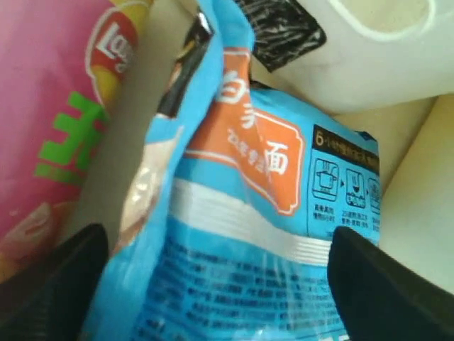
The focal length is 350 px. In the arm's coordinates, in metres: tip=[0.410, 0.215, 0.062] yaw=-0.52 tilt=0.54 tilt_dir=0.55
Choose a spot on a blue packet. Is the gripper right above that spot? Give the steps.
Blue packet: pixel (234, 271)
Where the gripper would land: (224, 248)
Error right in the image: about -0.005 m (as if seen from straight overhead; perspective puts the point's pixel right of the landing spot)
Error up in the image: about -0.002 m
Image right, in the arm's axes = (cos(yaw), sin(yaw)) = (cos(-0.52), sin(-0.52)) = (0.868, -0.497)
Image up, in the arm's axes = (-sin(yaw), cos(yaw)) = (0.497, 0.868)
Move = error right * image right + error up * image up = -0.005 * (0.868, -0.497) + (-0.002) * (0.497, 0.868) = (-0.005, 0.001) m
Goal = tip + move = (0.410, 0.215) + (-0.005, 0.001) = (0.405, 0.216) m
Length of the move = sqrt((-0.005)^2 + 0.001^2) = 0.005 m
Lined up (within 0.02 m)? 0.005 < 0.02, so yes
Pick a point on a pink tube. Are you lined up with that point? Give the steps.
Pink tube: pixel (49, 106)
Where the gripper would land: (224, 248)
Error right in the image: about -0.059 m
Error up in the image: about 0.046 m
Image right, in the arm's axes = (cos(yaw), sin(yaw)) = (cos(-0.52), sin(-0.52)) = (0.868, -0.497)
Image up, in the arm's axes = (-sin(yaw), cos(yaw)) = (0.497, 0.868)
Move = error right * image right + error up * image up = -0.059 * (0.868, -0.497) + 0.046 * (0.497, 0.868) = (-0.028, 0.069) m
Goal = tip + move = (0.410, 0.215) + (-0.028, 0.069) = (0.382, 0.284) m
Length of the move = sqrt((-0.028)^2 + 0.069^2) = 0.074 m
Lined up (within 0.02 m)? 0.074 >= 0.02, so no
